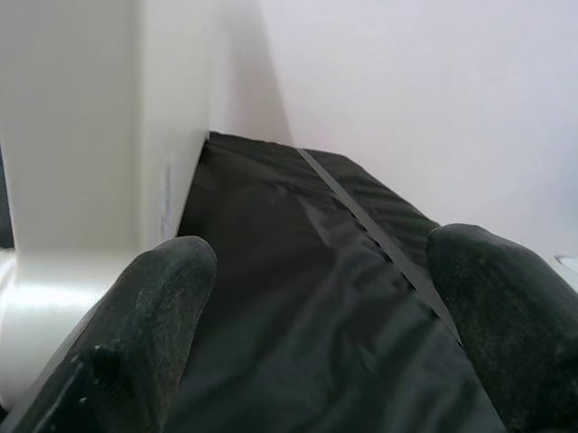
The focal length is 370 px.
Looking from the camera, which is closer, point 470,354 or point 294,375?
point 470,354

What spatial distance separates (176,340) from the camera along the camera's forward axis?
0.246 feet

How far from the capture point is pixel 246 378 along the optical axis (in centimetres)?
15.1

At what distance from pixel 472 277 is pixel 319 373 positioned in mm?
106

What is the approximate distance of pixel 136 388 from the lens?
0.060 meters

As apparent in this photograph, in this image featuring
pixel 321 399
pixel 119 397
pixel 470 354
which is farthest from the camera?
pixel 321 399

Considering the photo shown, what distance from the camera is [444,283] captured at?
0.303ft

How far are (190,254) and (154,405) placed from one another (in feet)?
0.102

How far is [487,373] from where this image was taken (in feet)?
0.246

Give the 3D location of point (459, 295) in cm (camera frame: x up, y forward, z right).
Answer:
(-2.0, 8.5, 4.0)

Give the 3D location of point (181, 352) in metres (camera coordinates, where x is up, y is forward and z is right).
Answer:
(-0.031, 0.079, -0.023)

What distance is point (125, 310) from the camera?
62 mm

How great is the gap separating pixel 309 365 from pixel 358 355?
28mm

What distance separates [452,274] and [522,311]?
0.081 ft

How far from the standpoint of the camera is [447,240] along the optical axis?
9.2cm

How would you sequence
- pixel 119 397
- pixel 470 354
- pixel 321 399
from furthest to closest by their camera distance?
pixel 321 399 > pixel 470 354 > pixel 119 397

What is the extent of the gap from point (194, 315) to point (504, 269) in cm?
6.8

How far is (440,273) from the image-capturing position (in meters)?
0.095

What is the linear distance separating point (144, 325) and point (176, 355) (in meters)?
0.017

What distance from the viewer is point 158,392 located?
0.067 meters

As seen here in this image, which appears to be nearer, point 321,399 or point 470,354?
point 470,354

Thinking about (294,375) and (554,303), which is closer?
(554,303)

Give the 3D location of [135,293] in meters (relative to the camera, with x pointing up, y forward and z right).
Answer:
(-0.015, 0.065, -0.028)
